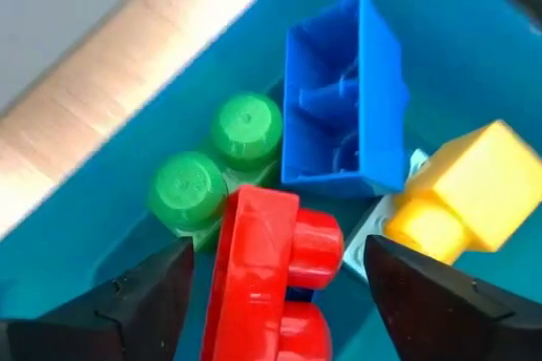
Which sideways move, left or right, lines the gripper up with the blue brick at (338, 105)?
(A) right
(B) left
(A)
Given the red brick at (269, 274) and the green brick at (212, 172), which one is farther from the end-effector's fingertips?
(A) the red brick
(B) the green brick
(B)
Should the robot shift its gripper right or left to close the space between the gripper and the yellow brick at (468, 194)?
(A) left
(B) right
(B)
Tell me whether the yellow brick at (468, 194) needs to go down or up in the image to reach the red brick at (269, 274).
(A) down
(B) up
(A)
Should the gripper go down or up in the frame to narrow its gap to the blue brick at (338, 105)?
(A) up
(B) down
(A)
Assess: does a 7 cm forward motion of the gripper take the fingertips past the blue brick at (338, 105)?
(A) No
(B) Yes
(B)
